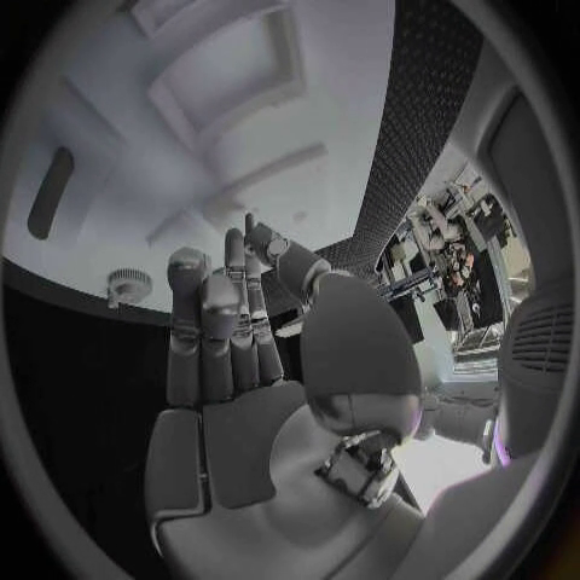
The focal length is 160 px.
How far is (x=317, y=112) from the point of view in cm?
8.1

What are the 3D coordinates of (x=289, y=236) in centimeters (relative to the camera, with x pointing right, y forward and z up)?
(0.4, 19.8, 5.2)

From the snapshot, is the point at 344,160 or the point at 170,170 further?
the point at 344,160

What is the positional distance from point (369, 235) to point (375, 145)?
0.600 ft

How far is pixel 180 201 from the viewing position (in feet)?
0.351

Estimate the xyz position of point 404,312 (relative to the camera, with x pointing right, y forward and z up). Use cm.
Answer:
(86.7, 99.0, -14.2)

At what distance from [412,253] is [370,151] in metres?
3.091

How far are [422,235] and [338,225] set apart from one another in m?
2.448

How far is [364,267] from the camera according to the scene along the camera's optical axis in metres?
0.448

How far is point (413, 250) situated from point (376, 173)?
3081mm

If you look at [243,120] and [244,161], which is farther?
[244,161]

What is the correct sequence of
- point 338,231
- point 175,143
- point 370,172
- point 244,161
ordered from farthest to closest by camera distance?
point 338,231 → point 370,172 → point 244,161 → point 175,143

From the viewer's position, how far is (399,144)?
11.3 cm

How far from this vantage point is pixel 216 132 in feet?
0.249

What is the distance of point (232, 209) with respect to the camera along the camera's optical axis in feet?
0.427

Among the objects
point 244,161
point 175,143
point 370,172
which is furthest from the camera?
point 370,172

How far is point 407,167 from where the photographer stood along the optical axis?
140 mm

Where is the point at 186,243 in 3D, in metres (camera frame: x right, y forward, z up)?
(-0.105, 0.148, 0.038)

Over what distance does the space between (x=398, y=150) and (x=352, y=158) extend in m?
0.061

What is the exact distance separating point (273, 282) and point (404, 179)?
273 millimetres

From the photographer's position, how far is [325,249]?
0.275 meters

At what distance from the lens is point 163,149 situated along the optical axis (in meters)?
0.069

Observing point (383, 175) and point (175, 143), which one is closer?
point (175, 143)
